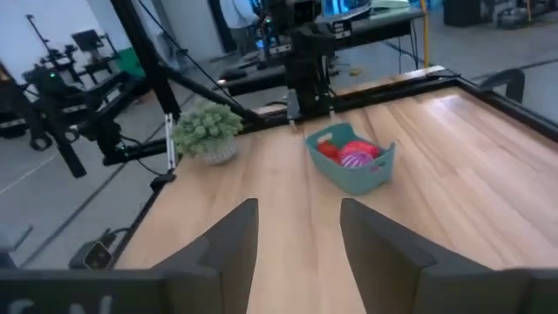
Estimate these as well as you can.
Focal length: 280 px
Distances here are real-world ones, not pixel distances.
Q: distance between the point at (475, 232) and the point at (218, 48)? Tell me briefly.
Estimated: 604 cm.
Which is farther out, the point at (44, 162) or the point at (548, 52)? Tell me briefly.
The farther one is the point at (44, 162).
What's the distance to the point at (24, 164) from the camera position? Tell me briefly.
It's about 412 cm away.
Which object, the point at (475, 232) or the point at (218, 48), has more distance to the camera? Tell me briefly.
The point at (218, 48) sits farther back.
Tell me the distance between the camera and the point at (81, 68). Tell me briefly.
Close to 498 cm.
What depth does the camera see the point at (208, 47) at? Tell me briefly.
570 cm or so.
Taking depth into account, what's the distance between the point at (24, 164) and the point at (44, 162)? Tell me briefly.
~45 cm
